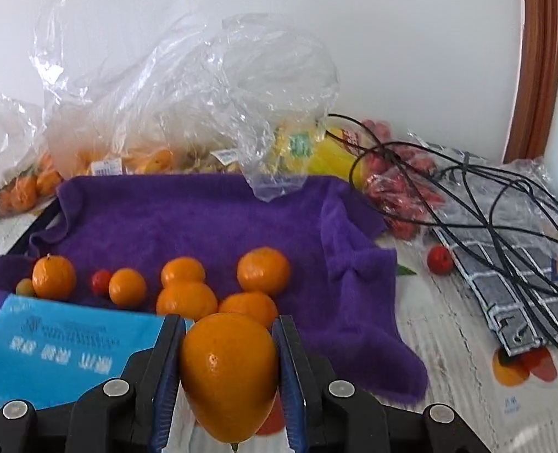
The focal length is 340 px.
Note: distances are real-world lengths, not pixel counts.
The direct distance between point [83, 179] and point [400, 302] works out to 15.2 inches.
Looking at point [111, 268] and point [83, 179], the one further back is point [83, 179].
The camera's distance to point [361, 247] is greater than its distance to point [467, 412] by 3.3 inches.
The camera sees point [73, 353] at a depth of 6.2 inches.
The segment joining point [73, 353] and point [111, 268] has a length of 5.8 inches.
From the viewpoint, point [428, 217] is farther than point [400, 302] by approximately 1.7 inches.
